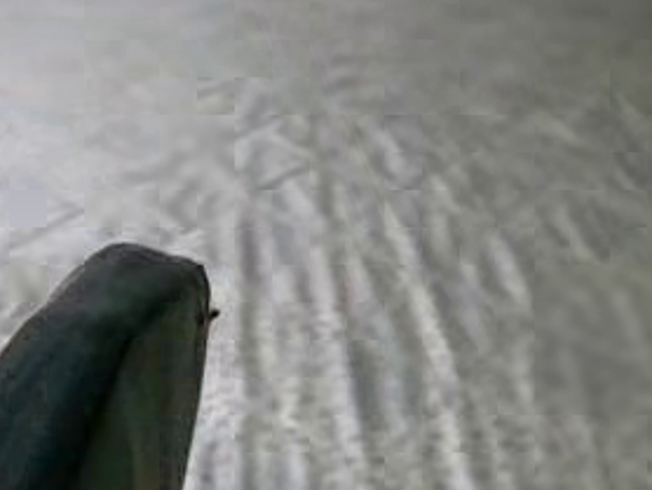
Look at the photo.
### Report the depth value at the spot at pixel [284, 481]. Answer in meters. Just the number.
0.577

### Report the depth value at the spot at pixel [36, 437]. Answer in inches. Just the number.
2.7

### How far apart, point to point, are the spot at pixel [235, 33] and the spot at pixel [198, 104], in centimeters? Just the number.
19.3

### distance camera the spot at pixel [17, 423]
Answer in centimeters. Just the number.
6.9

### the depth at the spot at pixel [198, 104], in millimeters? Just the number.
1001

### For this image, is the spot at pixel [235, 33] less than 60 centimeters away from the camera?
No.

